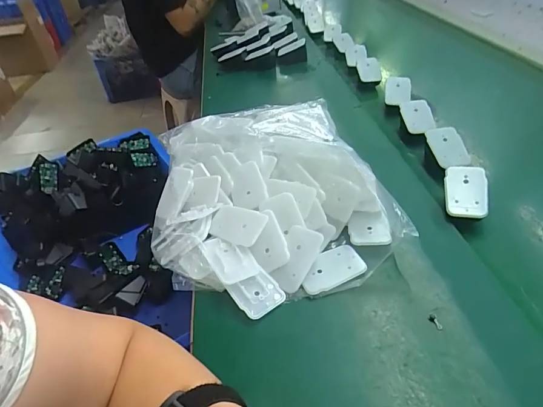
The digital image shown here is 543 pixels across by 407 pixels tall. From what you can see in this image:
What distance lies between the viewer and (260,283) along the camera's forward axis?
14.51 inches

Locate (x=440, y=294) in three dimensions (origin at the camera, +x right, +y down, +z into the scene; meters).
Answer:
(0.160, 0.086, 0.347)

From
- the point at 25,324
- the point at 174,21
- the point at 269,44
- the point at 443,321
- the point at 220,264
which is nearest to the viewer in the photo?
the point at 25,324

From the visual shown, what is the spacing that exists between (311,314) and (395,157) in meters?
0.268

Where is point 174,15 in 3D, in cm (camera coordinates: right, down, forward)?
(-26.6, -51.5, 100.1)

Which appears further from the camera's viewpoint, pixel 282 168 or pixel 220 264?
pixel 282 168

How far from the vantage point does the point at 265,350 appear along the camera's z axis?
334 mm

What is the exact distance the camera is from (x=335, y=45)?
2.857 feet

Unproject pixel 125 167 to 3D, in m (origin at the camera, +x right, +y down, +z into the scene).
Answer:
(-0.307, -0.076, 0.771)

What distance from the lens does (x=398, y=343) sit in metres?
0.318

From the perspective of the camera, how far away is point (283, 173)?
17.38 inches

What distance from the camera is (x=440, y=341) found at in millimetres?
313

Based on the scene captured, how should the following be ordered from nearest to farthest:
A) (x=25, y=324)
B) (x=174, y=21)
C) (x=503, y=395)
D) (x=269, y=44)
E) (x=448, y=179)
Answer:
(x=25, y=324) → (x=503, y=395) → (x=448, y=179) → (x=269, y=44) → (x=174, y=21)

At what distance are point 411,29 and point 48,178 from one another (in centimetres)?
103.3

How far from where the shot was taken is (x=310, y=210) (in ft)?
1.356

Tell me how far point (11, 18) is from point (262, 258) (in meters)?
2.421

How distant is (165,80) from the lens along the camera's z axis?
51.31 inches

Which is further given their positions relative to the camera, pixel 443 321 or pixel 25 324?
pixel 443 321

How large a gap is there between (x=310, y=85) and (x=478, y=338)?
1.873ft

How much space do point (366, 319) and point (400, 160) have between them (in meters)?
0.248

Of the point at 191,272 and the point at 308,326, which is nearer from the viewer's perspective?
the point at 308,326

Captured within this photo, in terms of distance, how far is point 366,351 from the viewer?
0.315m

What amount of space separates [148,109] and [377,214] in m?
1.860
